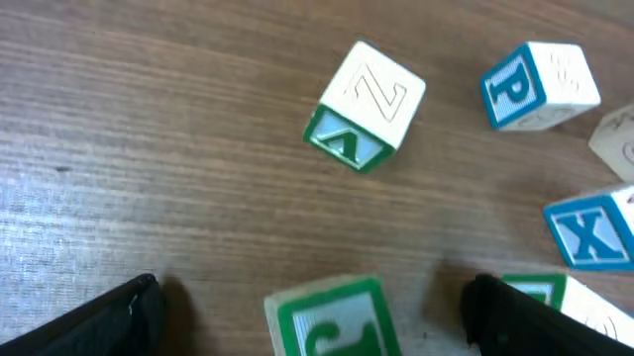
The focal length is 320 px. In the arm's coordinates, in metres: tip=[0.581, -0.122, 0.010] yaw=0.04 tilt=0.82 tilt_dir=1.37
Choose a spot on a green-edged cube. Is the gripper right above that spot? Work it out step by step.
Green-edged cube: at (332, 321)
Going straight down, the gripper lands at: (314, 292)
Offset right in the image ≈ 0.003 m
Offset up in the image ≈ -0.007 m
Image right, in the arm's axes = (cos(yaw), sin(yaw)) = (cos(0.04), sin(0.04)) = (0.999, 0.040)
Image up, in the arm's axes = (-sin(yaw), cos(yaw)) = (-0.040, 0.999)
Move = offset right × image right + offset up × image up = 0.003 × (0.999, 0.040) + (-0.007) × (-0.040, 0.999) = (0.003, -0.007) m
Goal = tip + move = (0.581, -0.122) + (0.003, -0.007) = (0.584, -0.129) m
Distance to move = √(0.003² + (-0.007)²) = 0.008 m
Lined up (within 0.02 m)? 0.008 < 0.02, so yes
